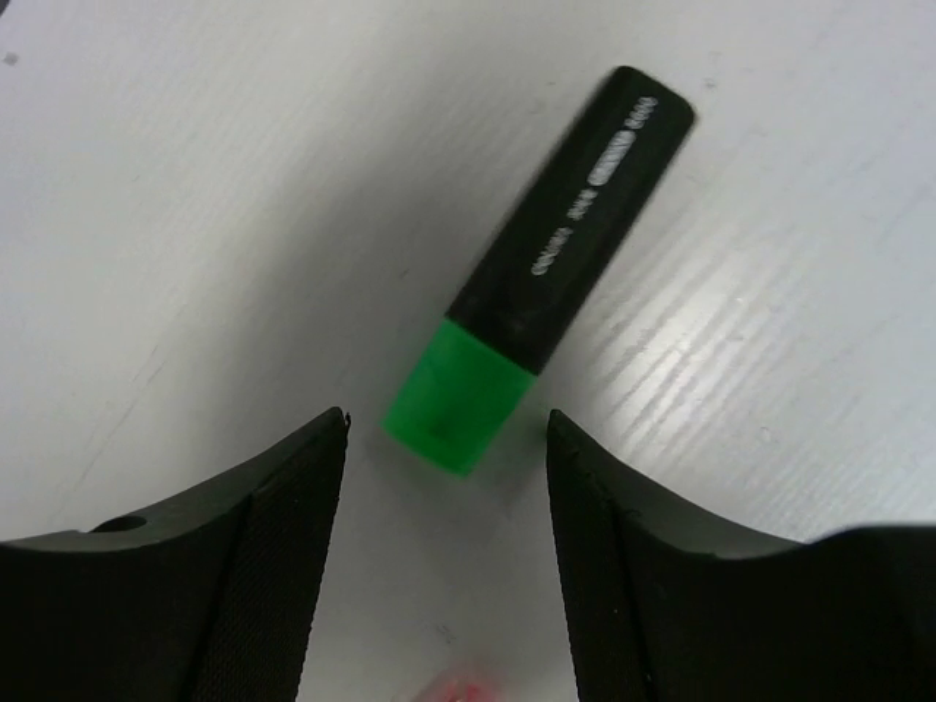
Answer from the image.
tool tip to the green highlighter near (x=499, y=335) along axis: 0.7 cm
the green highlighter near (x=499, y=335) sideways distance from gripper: 1.3 cm to the right
